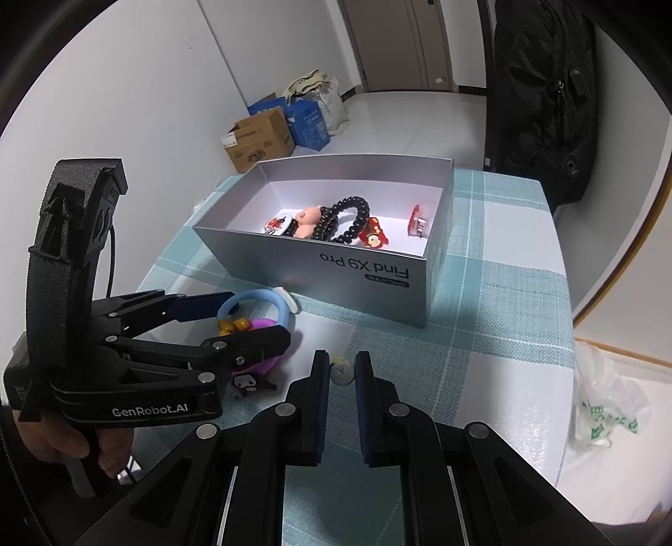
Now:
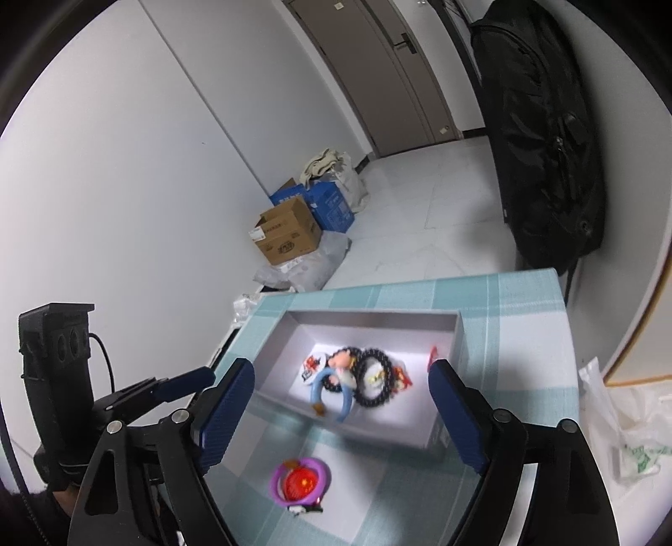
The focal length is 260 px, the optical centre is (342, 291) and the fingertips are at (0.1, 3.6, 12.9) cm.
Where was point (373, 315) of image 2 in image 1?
[356, 160]
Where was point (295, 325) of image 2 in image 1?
[264, 182]
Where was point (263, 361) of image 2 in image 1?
[224, 208]
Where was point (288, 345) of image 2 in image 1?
[254, 200]
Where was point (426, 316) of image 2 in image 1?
[416, 161]
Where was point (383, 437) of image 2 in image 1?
[360, 248]
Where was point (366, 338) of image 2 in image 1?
[342, 193]
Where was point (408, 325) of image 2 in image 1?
[392, 175]
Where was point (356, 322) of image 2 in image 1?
[334, 172]
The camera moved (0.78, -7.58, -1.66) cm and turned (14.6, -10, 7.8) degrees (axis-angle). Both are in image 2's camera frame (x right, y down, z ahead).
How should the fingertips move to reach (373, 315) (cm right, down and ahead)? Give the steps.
Same point in image 1: (356, 160)
Lens distortion: too large to triangulate
Depth: about 21.7 cm
Right of the camera = (x - centre x) * depth / focal length = (373 - 342) * 21.7 / 260 = 2.6 cm
Down from the camera = (y - centre y) * depth / focal length = (315 - 291) * 21.7 / 260 = 2.0 cm
Offset = (right, down, depth) - fingertips = (2.6, 2.0, 21.7) - (0.1, 3.6, 12.9) = (2.5, -1.6, 8.8) cm
Between the fingers? no
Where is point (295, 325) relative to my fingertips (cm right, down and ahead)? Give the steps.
Same point in image 1: (264, 182)
Lens distortion: too large to triangulate
Depth: about 28.5 cm
Right of the camera: about -5.3 cm
Down from the camera: about 3.8 cm
Offset = (right, down, depth) - fingertips = (-5.3, 3.8, 28.5) - (0.1, 3.6, 12.9) = (-5.4, 0.2, 15.6) cm
Between the fingers? no
